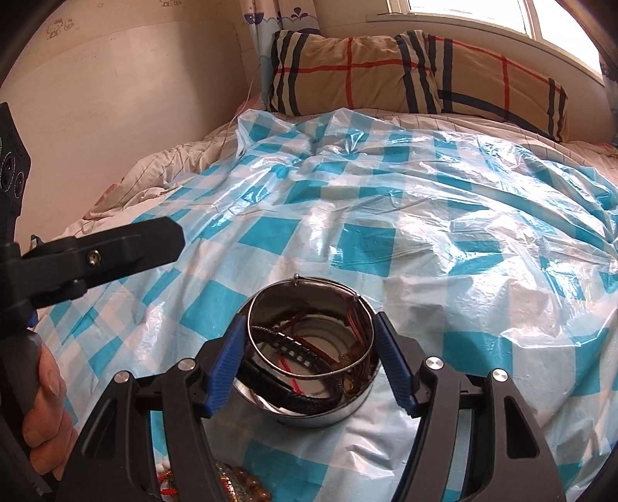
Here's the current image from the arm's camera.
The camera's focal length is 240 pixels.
Question: ok so the surface at <220, 351> and the surface at <406, 443>, which one is further away from the camera in this shot
Answer: the surface at <406, 443>

Question: Measure how much further back the surface at <321, 153> is relative to the surface at <282, 220>. In centimetres, please.
Answer: 22.7 centimeters

Question: So which is further, the surface at <426, 109> or the surface at <298, 410>?
Answer: the surface at <426, 109>

